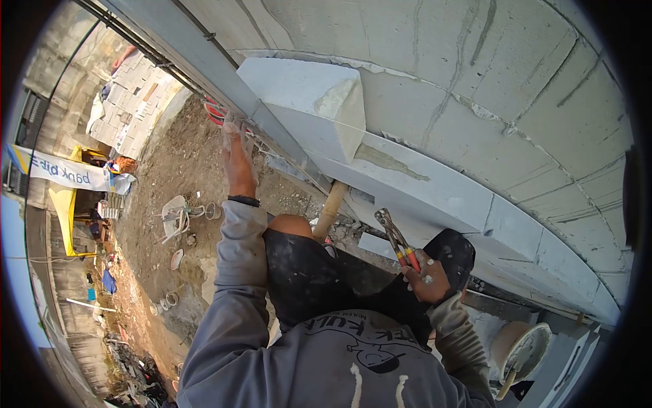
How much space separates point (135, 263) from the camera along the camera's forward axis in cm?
372.1

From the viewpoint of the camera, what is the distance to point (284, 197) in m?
3.084

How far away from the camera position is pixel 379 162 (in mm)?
434

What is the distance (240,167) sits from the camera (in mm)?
321

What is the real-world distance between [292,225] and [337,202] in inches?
17.82

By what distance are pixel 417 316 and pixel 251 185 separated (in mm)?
463

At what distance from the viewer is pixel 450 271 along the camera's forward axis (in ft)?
1.341

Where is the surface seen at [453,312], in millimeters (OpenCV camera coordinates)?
(233, 198, 272)

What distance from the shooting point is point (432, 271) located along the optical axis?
330 mm

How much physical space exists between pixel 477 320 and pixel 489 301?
2521 mm

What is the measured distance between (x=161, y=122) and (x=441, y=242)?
7.120m

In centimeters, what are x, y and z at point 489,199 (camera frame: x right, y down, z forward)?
(38.5, 0.1, 36.3)

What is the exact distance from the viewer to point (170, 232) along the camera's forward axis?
304.8cm

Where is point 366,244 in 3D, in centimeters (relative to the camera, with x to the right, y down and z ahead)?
(55.6, 56.0, 248.0)

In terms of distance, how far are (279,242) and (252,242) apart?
48 millimetres

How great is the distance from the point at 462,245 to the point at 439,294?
202mm

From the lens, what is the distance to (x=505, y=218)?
1.125 feet

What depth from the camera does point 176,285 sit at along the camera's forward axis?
10.909 ft
